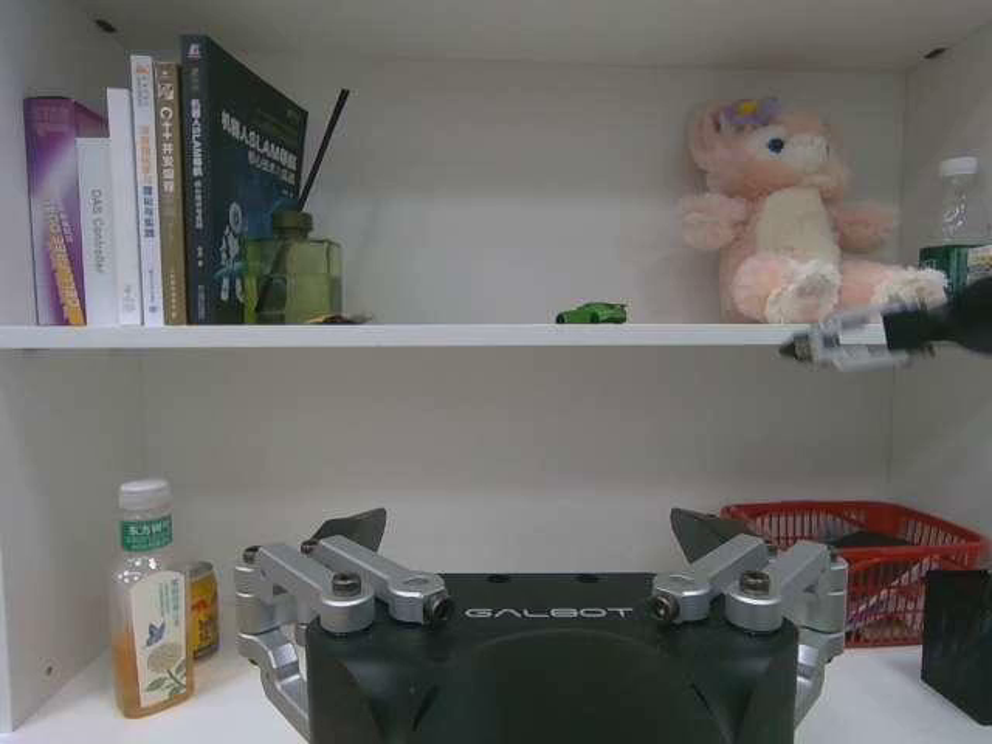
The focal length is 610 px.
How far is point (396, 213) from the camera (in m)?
0.75
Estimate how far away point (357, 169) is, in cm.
74.1
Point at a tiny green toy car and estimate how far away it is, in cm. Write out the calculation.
Location: (594, 310)
Edge pixels: (558, 313), (625, 313)
Apparent span = 625 - 558 = 67 px
Real span ~ 7.3 cm
Distance from the camera = focal length * real span / apparent span = 610 * 7.3 / 67 = 66.5 cm
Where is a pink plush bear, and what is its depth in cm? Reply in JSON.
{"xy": [772, 216], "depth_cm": 66.9}
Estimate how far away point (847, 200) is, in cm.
78.3
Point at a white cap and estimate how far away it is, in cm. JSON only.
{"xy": [146, 495], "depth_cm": 54.5}
